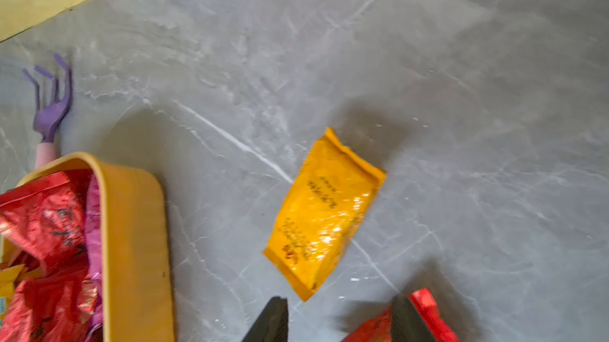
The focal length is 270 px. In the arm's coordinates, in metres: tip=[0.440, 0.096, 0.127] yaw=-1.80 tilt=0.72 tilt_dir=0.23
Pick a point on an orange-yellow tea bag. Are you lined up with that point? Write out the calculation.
Orange-yellow tea bag: pixel (338, 182)
Spot straight below the gripper: (393, 256)
Offset right in the picture ≈ -0.029 m
Offset up in the picture ≈ 0.050 m
Picture right, in the arm's axes = (cos(yaw), sin(yaw)) = (cos(-1.80), sin(-1.80)) = (-0.227, -0.974)
Picture up, in the arm's axes = (-sin(yaw), cos(yaw)) = (0.974, -0.227)
Move = offset right * picture right + offset up * picture up = -0.029 * (-0.227, -0.974) + 0.050 * (0.974, -0.227) = (0.055, 0.017) m
New position = tip + move = (0.440, 0.096) + (0.055, 0.017) = (0.495, 0.113) m
Distance to move = sqrt(0.055^2 + 0.017^2) = 0.058 m
Lined up (within 0.02 m)? 0.058 >= 0.02, so no
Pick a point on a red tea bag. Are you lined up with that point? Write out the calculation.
Red tea bag: pixel (37, 214)
Spot straight below the gripper: (393, 256)
Offset right in the picture ≈ -0.272 m
Offset up in the picture ≈ 0.025 m
Picture right, in the arm's axes = (cos(yaw), sin(yaw)) = (cos(-1.80), sin(-1.80)) = (-0.227, -0.974)
Picture up, in the arm's axes = (-sin(yaw), cos(yaw)) = (0.974, -0.227)
Move = offset right * picture right + offset up * picture up = -0.272 * (-0.227, -0.974) + 0.025 * (0.974, -0.227) = (0.086, 0.259) m
New position = tip + move = (0.440, 0.096) + (0.086, 0.259) = (0.526, 0.355) m
Distance to move = sqrt(0.086^2 + 0.259^2) = 0.273 m
Lined up (within 0.02 m)? 0.273 >= 0.02, so no
